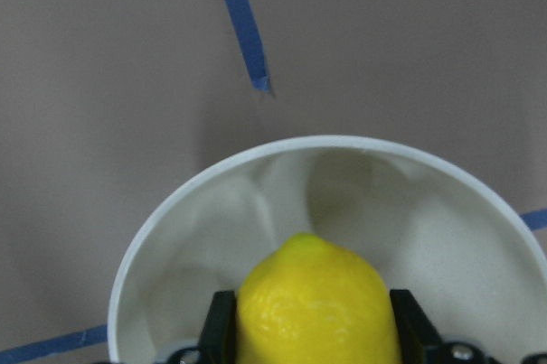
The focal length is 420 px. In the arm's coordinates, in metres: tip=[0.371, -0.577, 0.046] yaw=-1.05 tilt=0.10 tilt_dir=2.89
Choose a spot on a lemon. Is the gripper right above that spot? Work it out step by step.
Lemon: at (315, 318)
Going straight down, the gripper lands at: (311, 257)
Error right in the picture ≈ 0.001 m
Error up in the picture ≈ 0.018 m (measured parallel to the ground, though from here the point appears below the landing spot)
Picture right, in the arm's axes = (cos(yaw), sin(yaw)) = (cos(-1.05), sin(-1.05)) = (0.498, -0.867)
Picture up, in the arm's axes = (-sin(yaw), cos(yaw)) = (0.867, 0.498)
Move = error right * picture right + error up * picture up = 0.001 * (0.498, -0.867) + 0.018 * (0.867, 0.498) = (0.016, 0.008) m
Target = tip + move = (0.371, -0.577) + (0.016, 0.008) = (0.387, -0.569) m
Length of the move = sqrt(0.016^2 + 0.008^2) = 0.018 m
Lined up (within 0.02 m)? 0.018 < 0.02, so yes
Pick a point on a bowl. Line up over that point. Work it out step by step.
Bowl: at (439, 237)
Going straight down, the gripper lands at: (311, 257)
Error right in the picture ≈ 0.059 m
Error up in the picture ≈ 0.015 m
Picture right, in the arm's axes = (cos(yaw), sin(yaw)) = (cos(-1.05), sin(-1.05)) = (0.498, -0.867)
Picture up, in the arm's axes = (-sin(yaw), cos(yaw)) = (0.867, 0.498)
Move = error right * picture right + error up * picture up = 0.059 * (0.498, -0.867) + 0.015 * (0.867, 0.498) = (0.042, -0.044) m
Target = tip + move = (0.371, -0.577) + (0.042, -0.044) = (0.413, -0.621) m
Length of the move = sqrt(0.042^2 + (-0.044)^2) = 0.061 m
Lined up before moving (within 0.02 m)? 0.061 >= 0.02, so no
